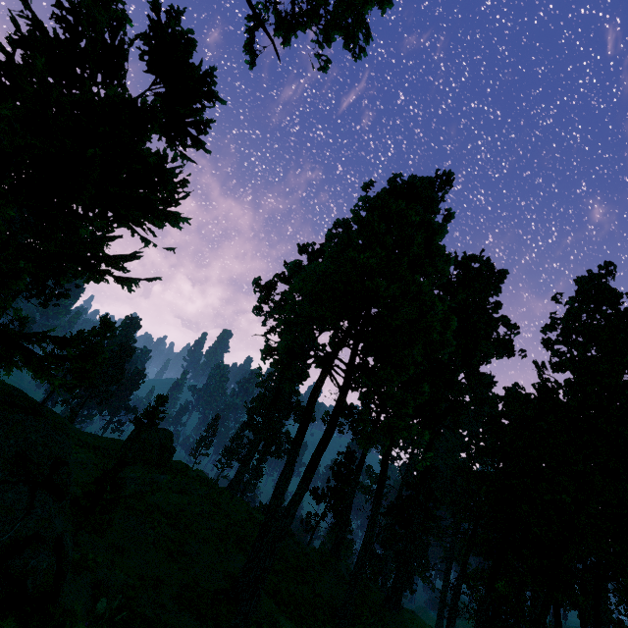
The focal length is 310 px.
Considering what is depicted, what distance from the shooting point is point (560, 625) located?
72.0 ft

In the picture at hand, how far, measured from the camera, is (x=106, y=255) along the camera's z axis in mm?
9508

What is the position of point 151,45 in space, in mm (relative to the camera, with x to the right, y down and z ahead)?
(-4998, -8260, 9664)

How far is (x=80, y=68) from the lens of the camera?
7.76 meters

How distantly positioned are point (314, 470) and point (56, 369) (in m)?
10.4

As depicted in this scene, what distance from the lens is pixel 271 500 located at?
1664 cm

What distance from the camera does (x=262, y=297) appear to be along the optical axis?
3391 cm

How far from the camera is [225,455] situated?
7912 cm

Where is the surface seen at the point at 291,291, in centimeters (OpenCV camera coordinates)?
(-101, -101, 1430)

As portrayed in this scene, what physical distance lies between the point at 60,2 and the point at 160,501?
22737mm

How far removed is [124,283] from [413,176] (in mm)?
24667

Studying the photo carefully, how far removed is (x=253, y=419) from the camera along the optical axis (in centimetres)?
6819

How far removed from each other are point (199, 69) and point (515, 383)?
2218 inches

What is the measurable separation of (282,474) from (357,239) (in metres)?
13.2

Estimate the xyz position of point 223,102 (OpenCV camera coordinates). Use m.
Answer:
(-3.01, -7.02, 10.42)

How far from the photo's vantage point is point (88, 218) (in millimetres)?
7070

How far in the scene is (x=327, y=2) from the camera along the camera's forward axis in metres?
23.7
